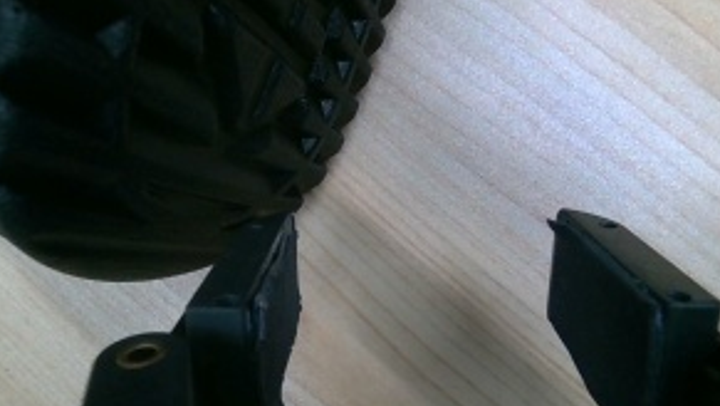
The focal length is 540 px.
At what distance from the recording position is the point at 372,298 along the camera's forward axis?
131mm

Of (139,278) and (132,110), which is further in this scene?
(139,278)

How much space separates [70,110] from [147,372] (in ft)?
0.10

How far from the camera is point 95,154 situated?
0.221ft

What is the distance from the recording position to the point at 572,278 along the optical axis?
90mm

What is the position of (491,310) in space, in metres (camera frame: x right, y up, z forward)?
(0.032, -0.026, 0.129)

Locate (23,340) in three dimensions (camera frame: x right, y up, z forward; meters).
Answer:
(-0.081, -0.033, 0.132)

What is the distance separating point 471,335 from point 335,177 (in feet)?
0.17

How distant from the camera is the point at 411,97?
0.447 feet

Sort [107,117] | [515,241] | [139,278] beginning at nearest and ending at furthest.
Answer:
[107,117], [139,278], [515,241]

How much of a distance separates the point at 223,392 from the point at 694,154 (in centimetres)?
12.4

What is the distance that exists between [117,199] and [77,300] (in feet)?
0.23

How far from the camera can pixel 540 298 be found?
0.13 metres

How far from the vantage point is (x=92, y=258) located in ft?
0.26

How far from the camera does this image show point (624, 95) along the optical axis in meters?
0.13

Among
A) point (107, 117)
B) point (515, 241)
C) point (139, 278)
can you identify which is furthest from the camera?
point (515, 241)

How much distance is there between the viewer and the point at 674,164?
5.17 inches

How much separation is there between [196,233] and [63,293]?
0.06 meters

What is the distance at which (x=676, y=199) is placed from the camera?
5.13 inches

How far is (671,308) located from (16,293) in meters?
0.14

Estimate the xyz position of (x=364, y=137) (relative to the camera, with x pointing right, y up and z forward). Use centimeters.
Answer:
(0.1, 1.6, 13.5)

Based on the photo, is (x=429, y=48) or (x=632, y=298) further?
(x=429, y=48)

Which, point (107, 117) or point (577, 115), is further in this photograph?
point (577, 115)
